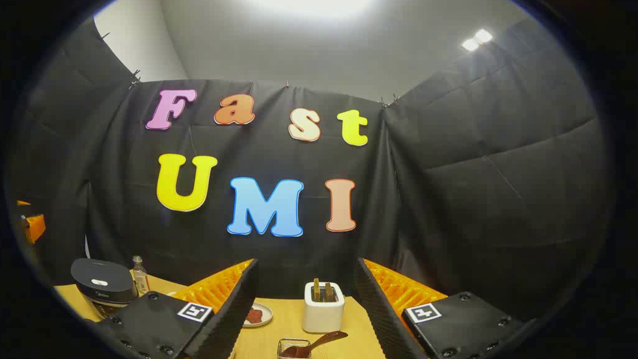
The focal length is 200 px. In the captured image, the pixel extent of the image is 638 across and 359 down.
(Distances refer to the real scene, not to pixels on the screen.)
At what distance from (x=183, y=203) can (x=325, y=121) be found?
0.99 m

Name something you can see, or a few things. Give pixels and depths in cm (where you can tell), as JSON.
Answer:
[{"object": "wooden spoon", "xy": [325, 338]}, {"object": "wire chopstick holder", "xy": [294, 356]}, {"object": "cooker", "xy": [101, 285]}, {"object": "small bottle", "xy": [140, 274]}, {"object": "small plate", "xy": [268, 315], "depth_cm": 55.1}]

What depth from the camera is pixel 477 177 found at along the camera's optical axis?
0.62m

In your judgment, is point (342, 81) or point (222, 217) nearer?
point (222, 217)

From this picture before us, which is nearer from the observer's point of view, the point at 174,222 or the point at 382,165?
the point at 174,222

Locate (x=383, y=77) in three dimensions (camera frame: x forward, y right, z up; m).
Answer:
(2.660, 1.047, 1.817)

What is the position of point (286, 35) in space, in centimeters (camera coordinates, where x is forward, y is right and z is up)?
(210.2, -43.3, 232.6)

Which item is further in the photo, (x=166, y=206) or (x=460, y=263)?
(x=166, y=206)

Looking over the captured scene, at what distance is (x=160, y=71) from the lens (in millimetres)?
1892

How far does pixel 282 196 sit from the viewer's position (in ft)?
3.21

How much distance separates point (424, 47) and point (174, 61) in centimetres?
403.8

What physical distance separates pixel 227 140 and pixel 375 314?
1107 millimetres

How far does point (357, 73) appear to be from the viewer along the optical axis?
2.68m

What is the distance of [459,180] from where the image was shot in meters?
0.71

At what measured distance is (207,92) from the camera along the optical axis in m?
1.07

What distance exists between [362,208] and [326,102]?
32.91 inches

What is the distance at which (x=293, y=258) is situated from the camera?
90.4 centimetres

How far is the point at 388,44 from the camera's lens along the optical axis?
203.6 centimetres
